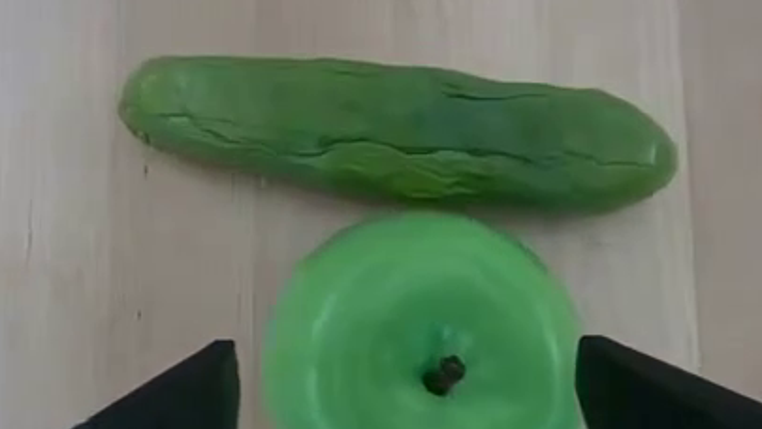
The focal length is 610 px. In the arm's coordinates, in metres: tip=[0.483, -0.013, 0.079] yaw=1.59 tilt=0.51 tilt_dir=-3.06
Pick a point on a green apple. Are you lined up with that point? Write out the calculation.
Green apple: at (420, 350)
Spot straight below the gripper: (403, 363)
Error right in the image ≈ 0.003 m
Error up in the image ≈ 0.003 m
Image right, in the arm's axes = (cos(yaw), sin(yaw)) = (cos(1.59), sin(1.59)) = (-0.019, 1.000)
Image up, in the arm's axes = (-sin(yaw), cos(yaw)) = (-1.000, -0.019)
Move = error right × image right + error up × image up = 0.003 × (-0.019, 1.000) + 0.003 × (-1.000, -0.019) = (-0.003, 0.003) m
Target = tip + move = (0.483, -0.013) + (-0.003, 0.003) = (0.480, -0.010) m
Distance to move = √((-0.003)² + 0.003²) = 0.004 m
Lined up (within 0.02 m)? 0.004 < 0.02, so yes
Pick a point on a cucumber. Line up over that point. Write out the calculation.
Cucumber: at (409, 134)
Spot straight below the gripper: (403, 363)
Error right in the image ≈ 0.003 m
Error up in the image ≈ 0.060 m
Image right, in the arm's axes = (cos(yaw), sin(yaw)) = (cos(1.59), sin(1.59)) = (-0.019, 1.000)
Image up, in the arm's axes = (-sin(yaw), cos(yaw)) = (-1.000, -0.019)
Move = error right × image right + error up × image up = 0.003 × (-0.019, 1.000) + 0.060 × (-1.000, -0.019) = (-0.060, 0.002) m
Target = tip + move = (0.483, -0.013) + (-0.060, 0.002) = (0.423, -0.011) m
Distance to move = √((-0.060)² + 0.002²) = 0.060 m
Lined up before the move (within 0.02 m)? 0.060 ≥ 0.02, so no
